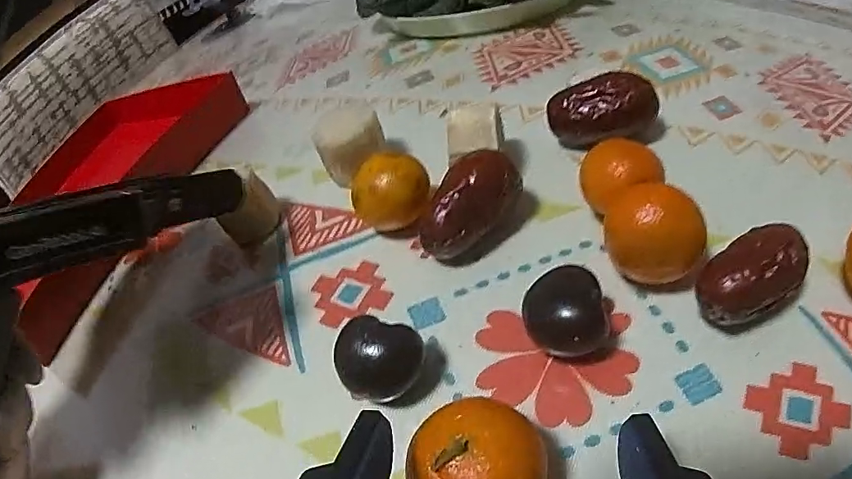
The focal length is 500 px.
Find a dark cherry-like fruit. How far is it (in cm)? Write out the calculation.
Location: (567, 319)
Edge pixels: (551, 269), (578, 356)
Size in pixels = √((578 − 551)² + (356 − 269)²) = 91 px
True size ≈ 2.8 cm
Depth = focal length × true size ÷ size in pixels = 500 × 2.8 ÷ 91 = 15.4 cm
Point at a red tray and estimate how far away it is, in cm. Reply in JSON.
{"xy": [157, 123], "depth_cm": 35.8}
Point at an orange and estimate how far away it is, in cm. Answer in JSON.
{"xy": [476, 463], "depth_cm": 11.3}
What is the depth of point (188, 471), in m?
0.153
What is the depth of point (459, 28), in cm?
32.4
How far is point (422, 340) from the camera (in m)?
0.159
